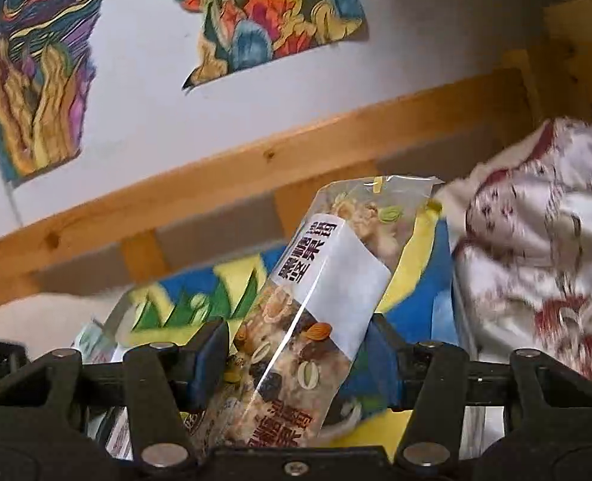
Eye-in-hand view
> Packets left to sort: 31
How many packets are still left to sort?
There are 31 packets left to sort.
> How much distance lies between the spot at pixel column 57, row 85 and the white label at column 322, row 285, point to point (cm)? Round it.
53
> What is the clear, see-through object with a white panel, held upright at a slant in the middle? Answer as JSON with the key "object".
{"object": "packet of mixed dry food"}
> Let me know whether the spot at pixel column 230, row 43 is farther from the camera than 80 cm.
No.
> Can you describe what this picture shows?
A black gripper holds a clear packet of mixed dry food in front of a wooden rail, with colorful pictures on the wall behind and patterned fabric to the right.
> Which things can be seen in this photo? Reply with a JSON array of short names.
["clear food packet", "black gripper", "wooden rail", "colorful wall pictures", "blue and yellow item", "white and red patterned fabric"]
